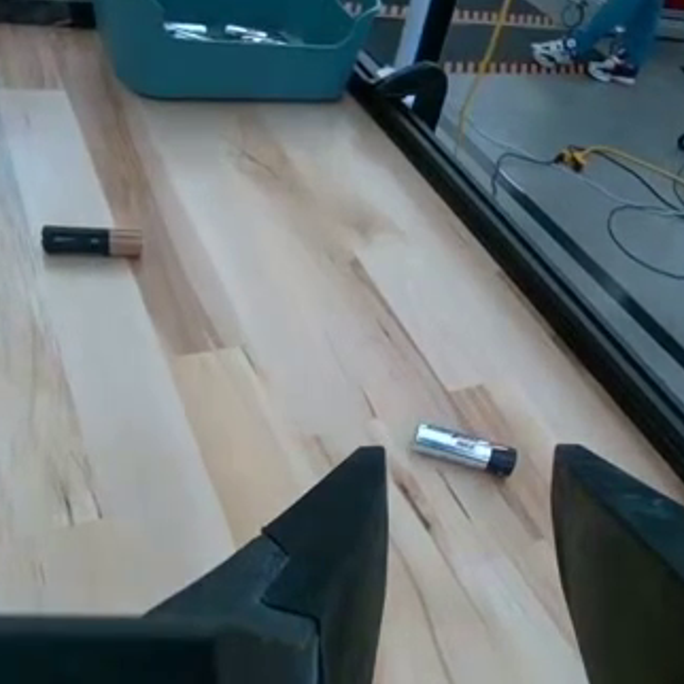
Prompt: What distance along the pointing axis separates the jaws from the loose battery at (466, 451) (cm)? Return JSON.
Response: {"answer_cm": 19.6}

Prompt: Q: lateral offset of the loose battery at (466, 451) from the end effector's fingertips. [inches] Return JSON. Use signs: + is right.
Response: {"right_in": 0.8}

